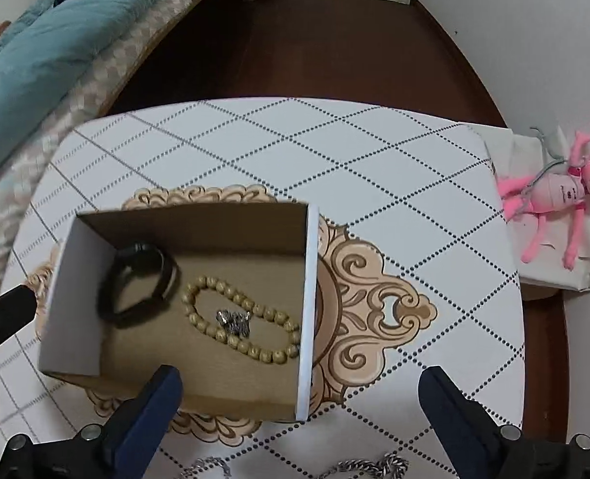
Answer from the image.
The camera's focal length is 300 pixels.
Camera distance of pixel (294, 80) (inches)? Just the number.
40.9
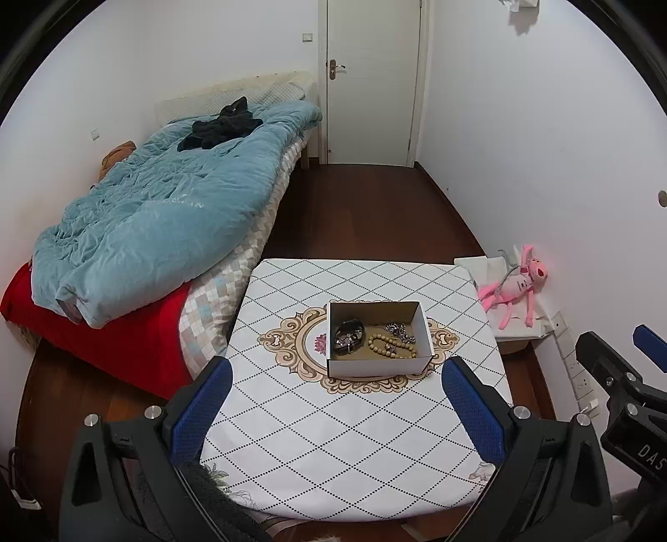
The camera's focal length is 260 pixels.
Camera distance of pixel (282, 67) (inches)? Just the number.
61.5
